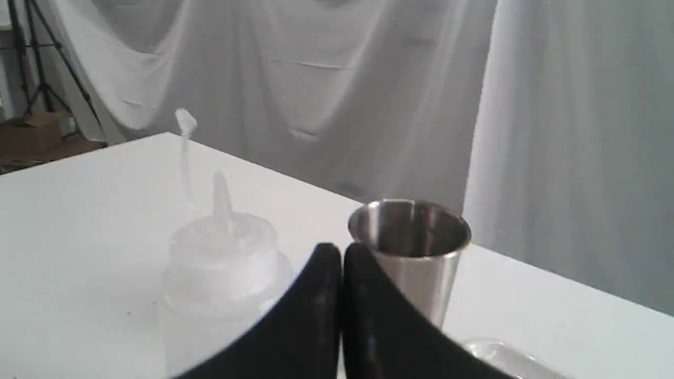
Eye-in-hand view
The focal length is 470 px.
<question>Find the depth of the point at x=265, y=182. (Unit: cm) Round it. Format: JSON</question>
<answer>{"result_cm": 73}</answer>
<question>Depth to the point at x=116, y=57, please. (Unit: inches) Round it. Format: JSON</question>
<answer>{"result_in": 86}</answer>
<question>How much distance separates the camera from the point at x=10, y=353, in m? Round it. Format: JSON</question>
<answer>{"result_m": 0.38}</answer>
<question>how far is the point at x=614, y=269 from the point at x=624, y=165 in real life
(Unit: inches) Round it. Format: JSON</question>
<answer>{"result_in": 10}</answer>
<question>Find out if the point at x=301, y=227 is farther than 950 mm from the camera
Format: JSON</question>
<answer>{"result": false}</answer>
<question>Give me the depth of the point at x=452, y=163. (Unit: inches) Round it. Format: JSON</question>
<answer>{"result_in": 51}</answer>
